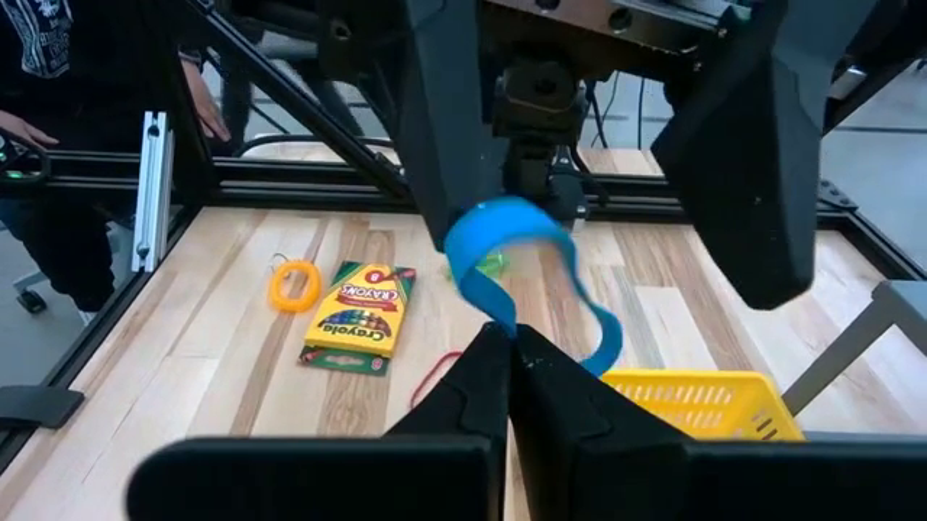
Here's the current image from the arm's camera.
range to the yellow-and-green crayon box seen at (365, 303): 40.2 cm
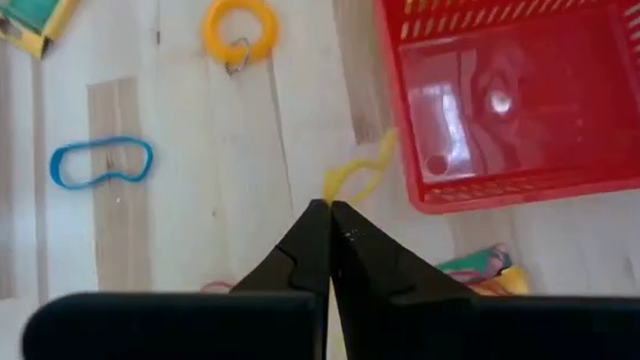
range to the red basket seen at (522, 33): 22.0 cm
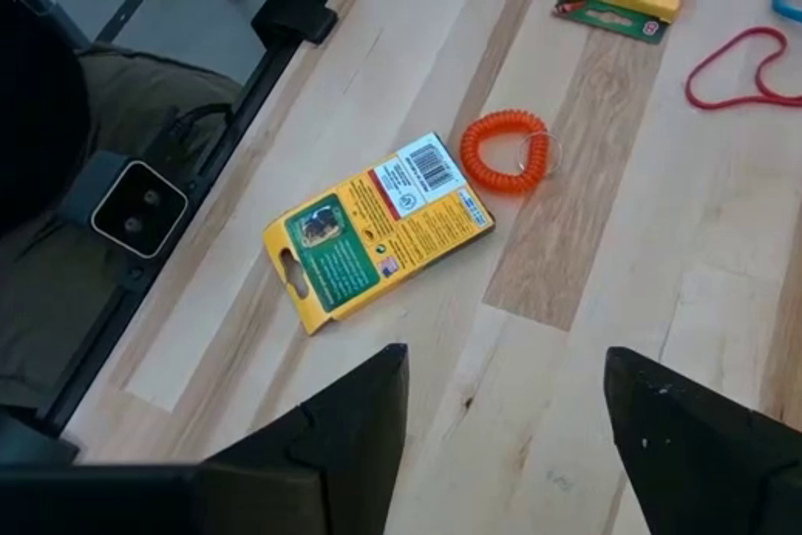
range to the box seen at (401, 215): 26.9 cm
